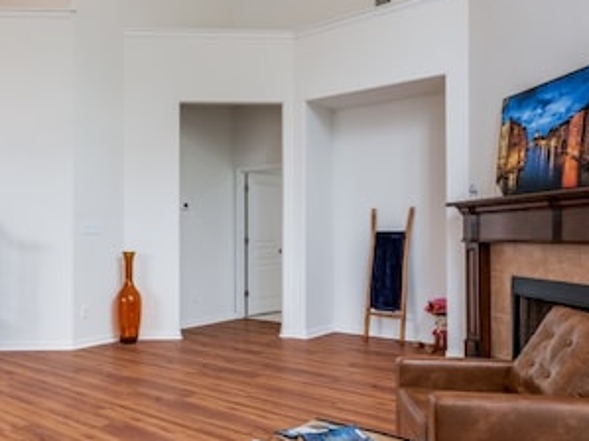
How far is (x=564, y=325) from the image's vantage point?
282 cm

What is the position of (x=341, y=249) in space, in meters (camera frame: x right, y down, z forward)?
(0.50, 0.34, 6.94)

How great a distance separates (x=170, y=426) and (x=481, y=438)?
189 centimetres

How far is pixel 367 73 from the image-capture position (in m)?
6.03

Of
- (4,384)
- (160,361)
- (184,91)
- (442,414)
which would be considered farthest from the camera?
(184,91)

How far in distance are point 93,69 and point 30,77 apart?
660 mm

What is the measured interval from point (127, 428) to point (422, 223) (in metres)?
4.07

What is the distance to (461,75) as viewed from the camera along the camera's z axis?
18.1 ft

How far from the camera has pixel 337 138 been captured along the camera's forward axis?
6991mm

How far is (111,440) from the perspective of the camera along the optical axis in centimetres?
313

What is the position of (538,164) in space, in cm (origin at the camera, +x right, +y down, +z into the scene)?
(169, -40, 451)

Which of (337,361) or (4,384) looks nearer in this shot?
(4,384)

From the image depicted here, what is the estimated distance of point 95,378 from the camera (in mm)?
4416

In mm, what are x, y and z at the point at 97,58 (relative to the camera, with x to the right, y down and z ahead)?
(-2105, -1731, 5818)

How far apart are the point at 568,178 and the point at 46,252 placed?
450 centimetres

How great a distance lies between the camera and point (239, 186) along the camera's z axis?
7839 mm

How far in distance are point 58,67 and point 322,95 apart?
279 cm

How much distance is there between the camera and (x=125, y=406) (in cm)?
375

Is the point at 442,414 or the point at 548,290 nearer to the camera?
the point at 442,414

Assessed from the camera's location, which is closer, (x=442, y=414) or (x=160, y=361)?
(x=442, y=414)

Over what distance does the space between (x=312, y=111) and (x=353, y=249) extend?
5.45ft

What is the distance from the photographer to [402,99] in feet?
21.5

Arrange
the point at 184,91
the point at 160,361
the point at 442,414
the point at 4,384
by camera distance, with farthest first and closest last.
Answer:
the point at 184,91 > the point at 160,361 > the point at 4,384 > the point at 442,414
